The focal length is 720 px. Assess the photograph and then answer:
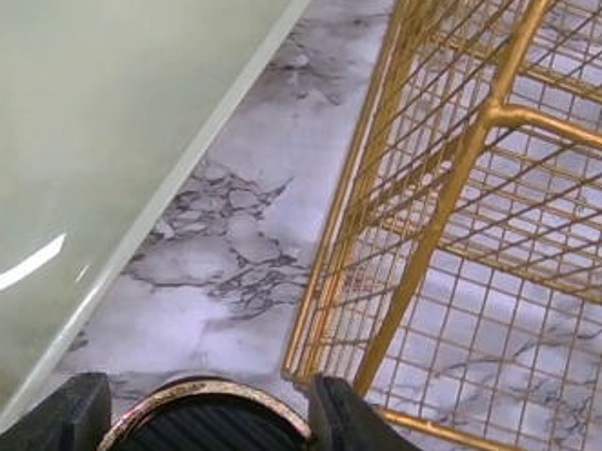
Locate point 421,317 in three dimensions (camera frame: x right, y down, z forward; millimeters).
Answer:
(52, 40, 311)

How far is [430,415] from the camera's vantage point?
305 mm

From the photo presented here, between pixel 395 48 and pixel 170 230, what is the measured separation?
11.8 centimetres

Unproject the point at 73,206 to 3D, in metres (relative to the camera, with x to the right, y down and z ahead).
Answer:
(-0.094, -0.008, 0.290)

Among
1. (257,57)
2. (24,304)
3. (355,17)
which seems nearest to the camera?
(257,57)

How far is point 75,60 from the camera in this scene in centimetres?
29.9

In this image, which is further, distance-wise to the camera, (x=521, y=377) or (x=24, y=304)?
(x=521, y=377)

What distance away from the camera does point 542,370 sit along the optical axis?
1.041 ft

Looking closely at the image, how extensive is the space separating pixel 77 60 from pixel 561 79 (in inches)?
8.42

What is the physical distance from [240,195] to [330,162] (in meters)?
0.04

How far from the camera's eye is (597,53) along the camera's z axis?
0.33 metres

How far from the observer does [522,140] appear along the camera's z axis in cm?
33.3

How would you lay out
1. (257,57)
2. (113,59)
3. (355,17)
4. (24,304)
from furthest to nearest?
(355,17) → (113,59) → (24,304) → (257,57)

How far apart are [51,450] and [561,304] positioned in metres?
0.27

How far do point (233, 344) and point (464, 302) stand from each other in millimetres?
103

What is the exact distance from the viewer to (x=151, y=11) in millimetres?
309

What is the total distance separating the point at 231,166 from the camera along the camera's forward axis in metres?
0.31

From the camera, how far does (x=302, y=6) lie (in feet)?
0.77

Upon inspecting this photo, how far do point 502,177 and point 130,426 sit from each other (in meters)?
0.23

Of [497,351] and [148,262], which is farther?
[497,351]

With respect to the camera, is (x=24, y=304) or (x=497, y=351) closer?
(x=24, y=304)

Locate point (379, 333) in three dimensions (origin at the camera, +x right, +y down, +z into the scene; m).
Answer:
(0.019, 0.026, 0.174)

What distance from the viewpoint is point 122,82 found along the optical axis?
11.87 inches
